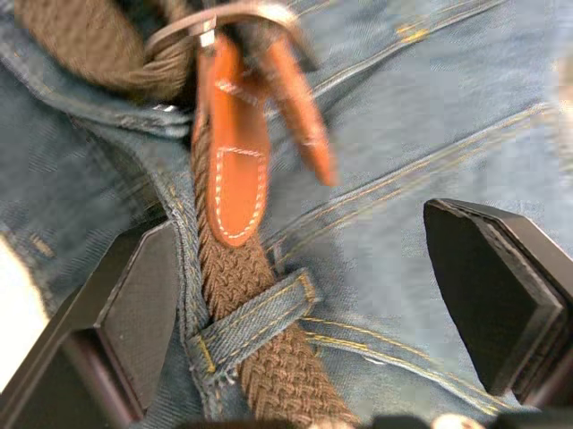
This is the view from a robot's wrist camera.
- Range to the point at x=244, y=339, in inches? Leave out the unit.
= 3.9
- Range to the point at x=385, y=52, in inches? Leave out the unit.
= 7.0
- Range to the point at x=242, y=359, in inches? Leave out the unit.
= 3.8
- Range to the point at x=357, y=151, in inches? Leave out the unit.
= 6.4
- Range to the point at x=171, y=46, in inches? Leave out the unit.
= 3.5
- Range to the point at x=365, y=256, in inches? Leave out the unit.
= 6.0
